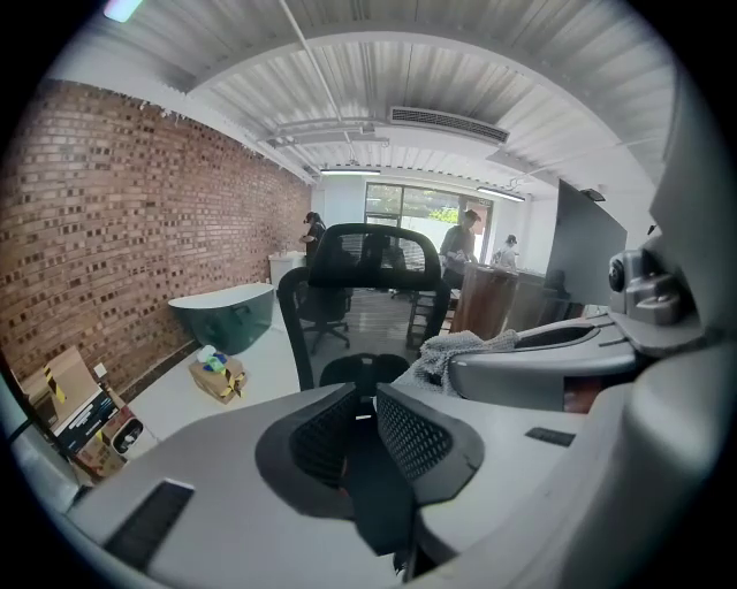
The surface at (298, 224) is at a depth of 11 ft.
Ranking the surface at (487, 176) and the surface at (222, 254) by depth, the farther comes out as the surface at (487, 176).
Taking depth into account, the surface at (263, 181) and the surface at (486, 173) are 13 ft apart.
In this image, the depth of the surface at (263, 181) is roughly 7 ft.
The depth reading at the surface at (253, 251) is 7 ft.
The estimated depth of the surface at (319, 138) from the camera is 6 ft.
